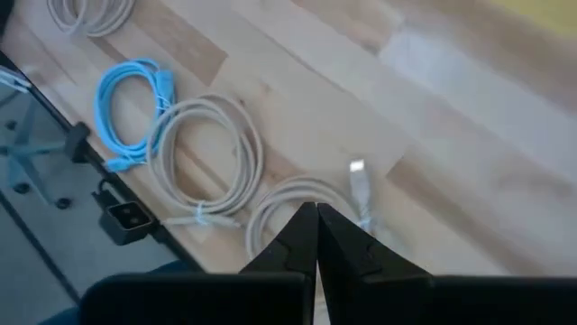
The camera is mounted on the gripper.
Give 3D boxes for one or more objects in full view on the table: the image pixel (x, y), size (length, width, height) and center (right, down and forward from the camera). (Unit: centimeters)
1. beige coiled cable: [160, 151]; [16.1, 15.4, 2.1]; [-10.9, -0.3, 35.6] cm

